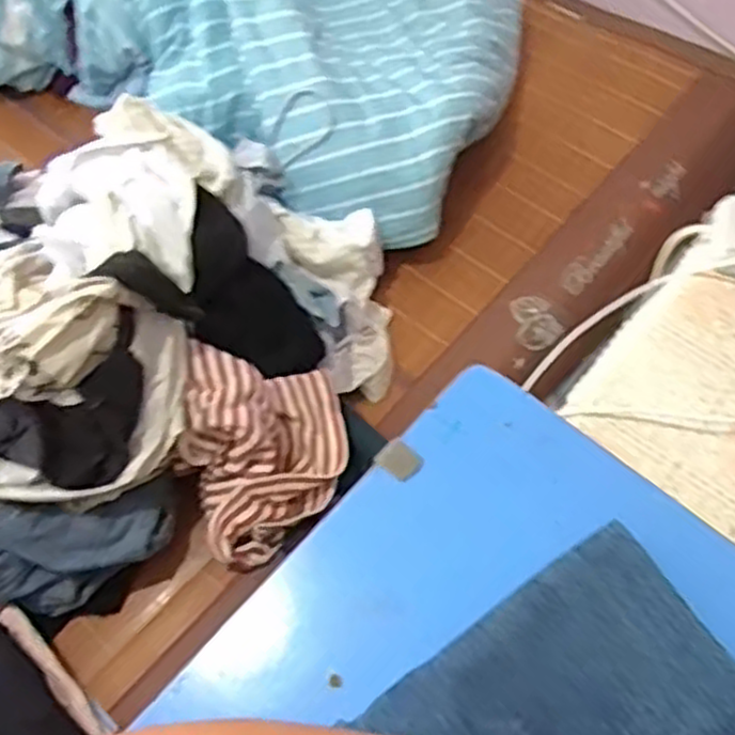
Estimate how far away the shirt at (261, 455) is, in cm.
89.7
